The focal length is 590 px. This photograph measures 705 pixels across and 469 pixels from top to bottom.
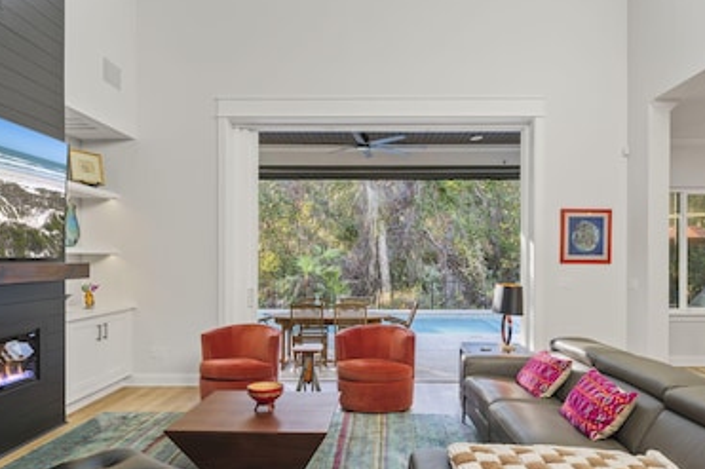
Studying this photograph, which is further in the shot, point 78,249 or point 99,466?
point 78,249

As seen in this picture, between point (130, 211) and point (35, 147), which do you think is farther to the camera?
point (130, 211)

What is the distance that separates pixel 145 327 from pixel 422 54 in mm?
4065

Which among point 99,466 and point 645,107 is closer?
point 99,466

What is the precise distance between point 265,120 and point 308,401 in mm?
3349

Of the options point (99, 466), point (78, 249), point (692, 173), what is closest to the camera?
point (99, 466)

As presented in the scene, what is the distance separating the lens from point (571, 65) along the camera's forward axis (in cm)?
619

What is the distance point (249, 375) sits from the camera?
4.98 meters

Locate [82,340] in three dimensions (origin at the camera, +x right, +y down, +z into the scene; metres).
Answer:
(-2.41, 0.96, 5.31)

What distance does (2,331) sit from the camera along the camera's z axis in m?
4.10

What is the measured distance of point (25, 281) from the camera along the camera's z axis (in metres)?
4.13

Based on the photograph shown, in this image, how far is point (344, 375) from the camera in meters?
4.97

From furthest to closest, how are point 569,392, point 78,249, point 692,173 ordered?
point 692,173 > point 78,249 > point 569,392

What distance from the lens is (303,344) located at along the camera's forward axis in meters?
6.82

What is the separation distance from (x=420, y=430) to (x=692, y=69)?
362 centimetres

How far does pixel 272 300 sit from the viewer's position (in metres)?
12.4

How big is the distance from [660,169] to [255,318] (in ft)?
14.3

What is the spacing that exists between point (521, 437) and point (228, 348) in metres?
3.15

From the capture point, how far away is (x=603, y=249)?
6.10 meters

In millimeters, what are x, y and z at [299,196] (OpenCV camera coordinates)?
(-1150, -804, 12988)

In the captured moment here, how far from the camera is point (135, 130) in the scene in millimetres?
6261

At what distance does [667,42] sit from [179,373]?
18.6 ft

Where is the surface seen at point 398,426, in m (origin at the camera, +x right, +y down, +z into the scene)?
(0.36, 1.53, 4.60)
